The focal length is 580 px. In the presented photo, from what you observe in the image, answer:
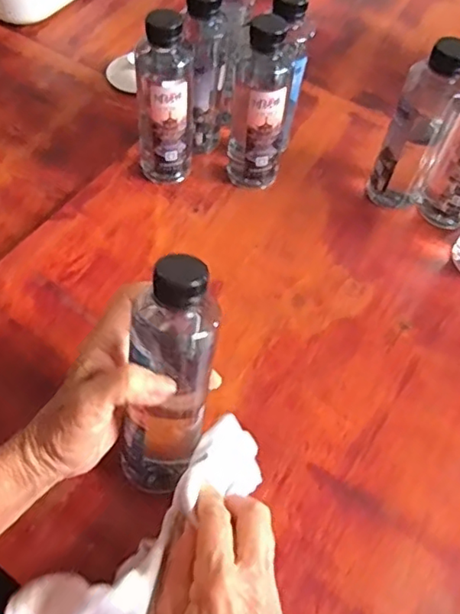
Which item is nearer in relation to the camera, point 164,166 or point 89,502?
point 89,502

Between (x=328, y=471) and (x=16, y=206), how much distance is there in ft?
1.289

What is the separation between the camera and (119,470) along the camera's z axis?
0.431 metres

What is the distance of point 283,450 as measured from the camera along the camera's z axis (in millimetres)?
460

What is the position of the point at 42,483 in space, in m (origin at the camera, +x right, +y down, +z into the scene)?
(-0.115, 0.107, 0.366)

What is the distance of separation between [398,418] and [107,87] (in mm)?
515

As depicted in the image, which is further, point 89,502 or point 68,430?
point 89,502

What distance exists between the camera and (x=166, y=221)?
22.52 inches

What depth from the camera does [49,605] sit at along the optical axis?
14.37 inches

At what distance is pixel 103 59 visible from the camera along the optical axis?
73.3 cm

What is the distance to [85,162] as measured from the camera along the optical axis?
0.615m

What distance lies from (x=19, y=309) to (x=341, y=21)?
0.588 metres

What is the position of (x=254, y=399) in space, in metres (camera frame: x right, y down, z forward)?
(0.019, 0.073, 0.483)

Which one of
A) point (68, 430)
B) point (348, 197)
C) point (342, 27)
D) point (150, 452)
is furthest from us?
point (342, 27)

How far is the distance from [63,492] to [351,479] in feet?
0.689

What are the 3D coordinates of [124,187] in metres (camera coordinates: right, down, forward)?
(-0.110, -0.124, 0.589)

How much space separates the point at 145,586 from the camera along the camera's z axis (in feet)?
1.157

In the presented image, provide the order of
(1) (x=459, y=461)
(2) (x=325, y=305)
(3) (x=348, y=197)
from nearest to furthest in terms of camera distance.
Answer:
(1) (x=459, y=461)
(2) (x=325, y=305)
(3) (x=348, y=197)

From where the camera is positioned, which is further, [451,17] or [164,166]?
[451,17]

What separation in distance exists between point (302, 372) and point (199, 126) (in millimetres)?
276

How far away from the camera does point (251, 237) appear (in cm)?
56.6

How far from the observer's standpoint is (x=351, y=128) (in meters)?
0.663

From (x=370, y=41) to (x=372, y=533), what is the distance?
61.2cm
